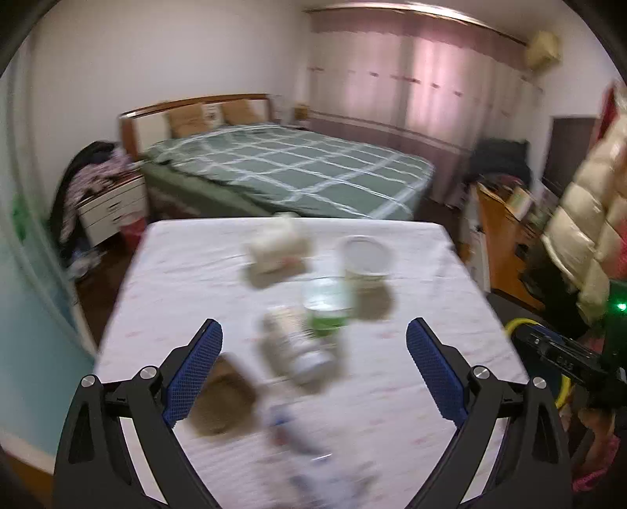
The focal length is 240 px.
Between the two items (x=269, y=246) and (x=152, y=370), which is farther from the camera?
(x=269, y=246)

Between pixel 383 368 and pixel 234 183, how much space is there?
110.7cm

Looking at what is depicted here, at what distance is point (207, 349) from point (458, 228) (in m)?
2.715

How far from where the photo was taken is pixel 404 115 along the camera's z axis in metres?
2.403

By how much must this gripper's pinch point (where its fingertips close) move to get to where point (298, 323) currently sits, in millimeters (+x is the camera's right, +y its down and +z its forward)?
(-13, 37, 124)

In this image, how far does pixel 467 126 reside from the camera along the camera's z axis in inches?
80.75

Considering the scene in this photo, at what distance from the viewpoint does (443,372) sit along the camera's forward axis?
0.236 ft

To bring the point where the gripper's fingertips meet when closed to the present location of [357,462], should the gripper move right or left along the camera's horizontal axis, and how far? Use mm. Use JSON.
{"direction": "right", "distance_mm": 45}

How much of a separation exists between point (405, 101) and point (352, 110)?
2.367ft

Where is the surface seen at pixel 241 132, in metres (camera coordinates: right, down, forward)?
(-0.676, -1.219, 2.046)

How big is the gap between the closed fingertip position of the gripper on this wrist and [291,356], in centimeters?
11.2

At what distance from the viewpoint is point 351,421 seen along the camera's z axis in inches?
8.05

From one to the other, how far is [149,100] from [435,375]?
255.6 cm

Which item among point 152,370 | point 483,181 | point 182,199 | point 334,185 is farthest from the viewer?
point 483,181

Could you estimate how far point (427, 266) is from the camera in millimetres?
410

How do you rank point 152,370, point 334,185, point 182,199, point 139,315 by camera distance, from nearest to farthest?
point 152,370 → point 139,315 → point 334,185 → point 182,199

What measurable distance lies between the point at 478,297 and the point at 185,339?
1.552ft

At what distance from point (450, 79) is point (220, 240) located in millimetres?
3086

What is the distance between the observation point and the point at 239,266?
1.229 feet

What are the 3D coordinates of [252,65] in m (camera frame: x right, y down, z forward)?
(-0.703, -2.342, 2.168)

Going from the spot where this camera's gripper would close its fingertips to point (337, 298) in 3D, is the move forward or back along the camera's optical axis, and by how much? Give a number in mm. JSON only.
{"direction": "forward", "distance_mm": 120}

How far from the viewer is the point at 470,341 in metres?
0.286

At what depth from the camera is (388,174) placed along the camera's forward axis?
56.65 inches

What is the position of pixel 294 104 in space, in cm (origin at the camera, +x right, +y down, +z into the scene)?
(-23.8, -228.1, 306.2)

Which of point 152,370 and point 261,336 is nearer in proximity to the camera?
point 152,370

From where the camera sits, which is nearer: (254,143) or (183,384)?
(183,384)

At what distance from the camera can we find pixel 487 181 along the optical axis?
1.662 m
